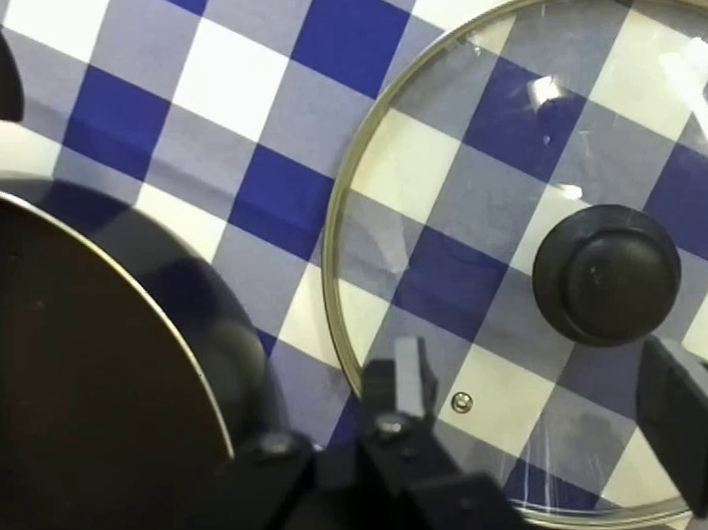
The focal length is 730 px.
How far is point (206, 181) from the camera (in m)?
0.345
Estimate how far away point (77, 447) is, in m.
0.374
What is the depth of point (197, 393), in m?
0.352
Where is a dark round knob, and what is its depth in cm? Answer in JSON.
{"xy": [607, 260], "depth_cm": 28.4}
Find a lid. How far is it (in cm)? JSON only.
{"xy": [611, 183], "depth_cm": 32.9}
